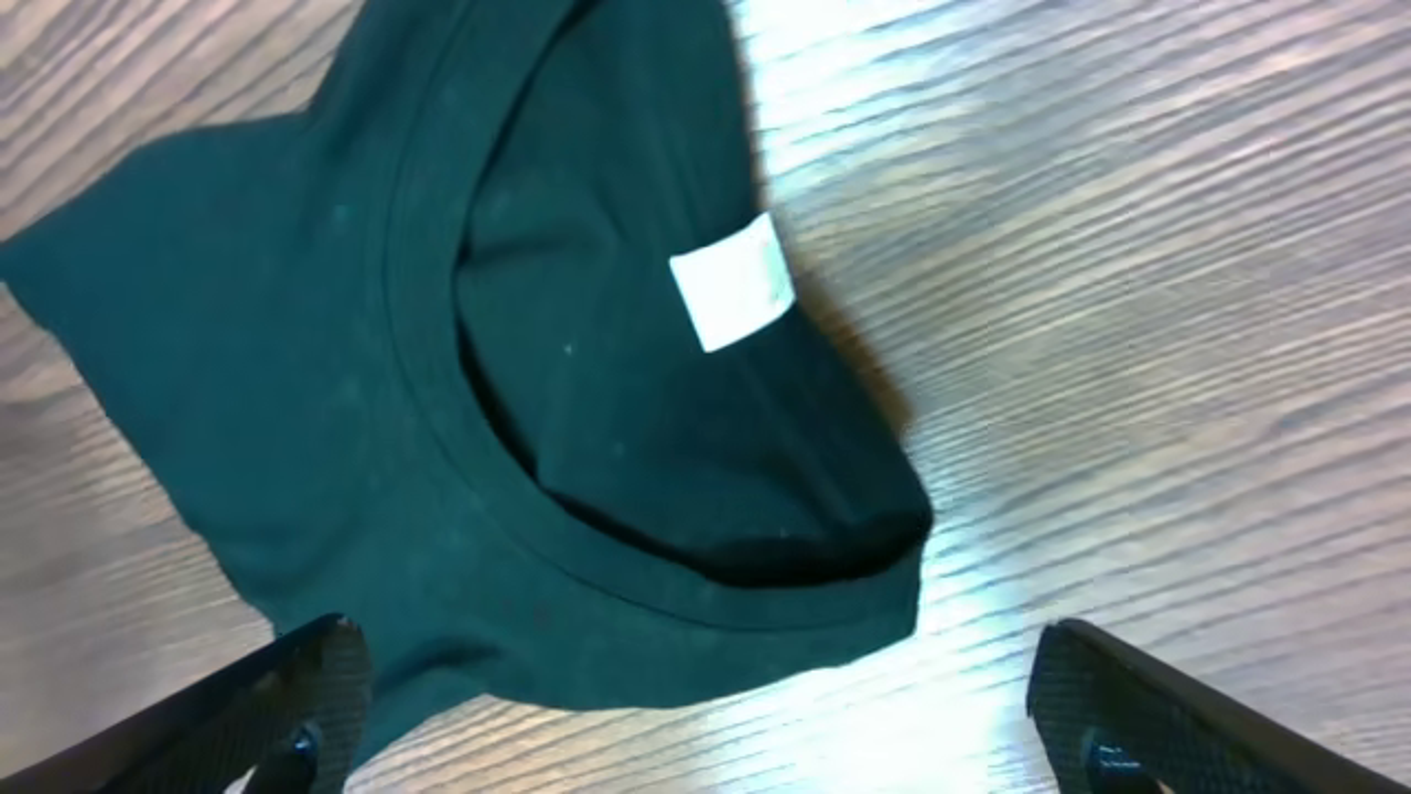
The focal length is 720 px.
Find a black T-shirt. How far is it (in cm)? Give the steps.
Pixel: (331, 398)
Edges: (332, 67), (597, 710)
Span in the image = √((597 - 332)² + (710 - 67)²) = 695 px
Physical span ≈ 23.7 cm
Depth = focal length × physical span / span in the image = 720 × 23.7 / 695 = 24.6 cm
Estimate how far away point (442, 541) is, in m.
0.26
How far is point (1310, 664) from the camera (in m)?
0.23
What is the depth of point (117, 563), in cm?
29.9
